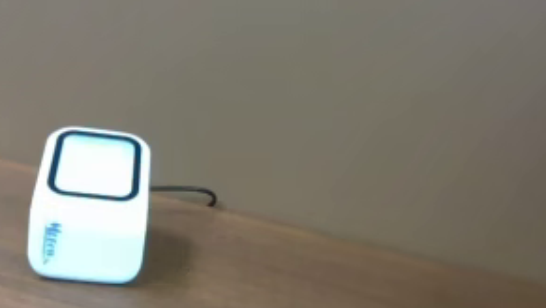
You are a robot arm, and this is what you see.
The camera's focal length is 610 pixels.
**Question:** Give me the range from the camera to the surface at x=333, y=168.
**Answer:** 61.7 centimetres

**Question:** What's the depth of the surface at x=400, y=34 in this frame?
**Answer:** 57.2 centimetres

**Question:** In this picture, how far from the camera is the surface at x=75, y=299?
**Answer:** 43.3 centimetres

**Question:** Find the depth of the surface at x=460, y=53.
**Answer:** 57.1 centimetres

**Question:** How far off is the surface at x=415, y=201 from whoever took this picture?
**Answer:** 61.8 centimetres

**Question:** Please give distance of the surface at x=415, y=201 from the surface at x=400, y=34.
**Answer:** 16.2 centimetres

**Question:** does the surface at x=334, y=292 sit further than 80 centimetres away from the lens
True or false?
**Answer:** false

